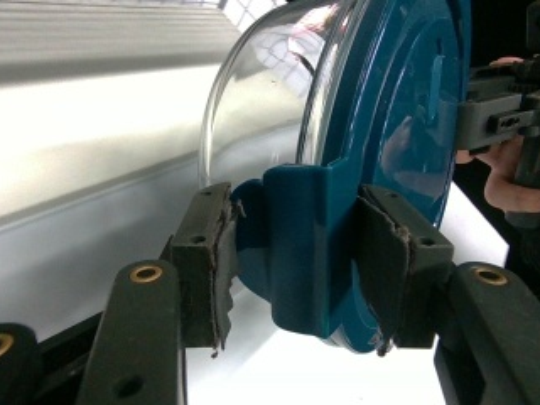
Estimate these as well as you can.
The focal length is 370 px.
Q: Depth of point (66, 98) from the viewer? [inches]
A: 8.7in
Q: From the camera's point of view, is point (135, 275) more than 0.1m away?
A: no
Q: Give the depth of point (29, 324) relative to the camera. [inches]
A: 6.3in
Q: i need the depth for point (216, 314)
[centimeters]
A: 7.8cm
